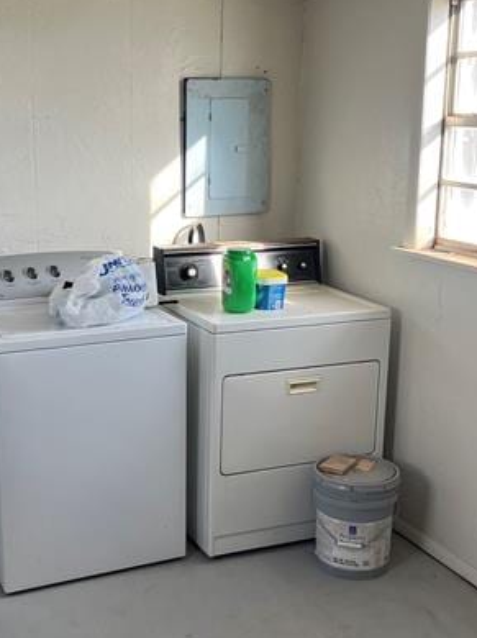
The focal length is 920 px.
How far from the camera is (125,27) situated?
145 inches

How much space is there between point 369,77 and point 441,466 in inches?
59.6

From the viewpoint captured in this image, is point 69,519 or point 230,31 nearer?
point 69,519

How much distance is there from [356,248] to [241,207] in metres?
0.56

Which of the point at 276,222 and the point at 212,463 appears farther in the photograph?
the point at 276,222

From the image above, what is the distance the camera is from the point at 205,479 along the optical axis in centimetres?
335

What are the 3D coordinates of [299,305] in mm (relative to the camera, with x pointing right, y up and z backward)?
(231, 50, -3580)

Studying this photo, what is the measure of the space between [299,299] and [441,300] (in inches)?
23.5

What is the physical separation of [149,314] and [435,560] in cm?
138

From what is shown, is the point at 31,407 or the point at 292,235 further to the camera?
the point at 292,235

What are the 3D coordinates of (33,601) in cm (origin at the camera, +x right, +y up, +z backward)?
(-69, -95, -305)

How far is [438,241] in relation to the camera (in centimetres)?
349

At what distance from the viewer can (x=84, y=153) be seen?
3677 millimetres

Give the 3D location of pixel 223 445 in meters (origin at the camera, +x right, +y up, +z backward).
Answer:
(-0.05, -0.45, -3.31)

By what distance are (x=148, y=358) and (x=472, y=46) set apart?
1.56 metres

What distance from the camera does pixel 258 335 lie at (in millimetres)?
3292

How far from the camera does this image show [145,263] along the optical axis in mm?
3452

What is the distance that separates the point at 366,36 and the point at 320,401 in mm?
1432

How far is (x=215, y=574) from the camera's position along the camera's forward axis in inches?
129

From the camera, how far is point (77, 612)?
2.99 meters

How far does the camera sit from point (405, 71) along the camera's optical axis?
3.46m
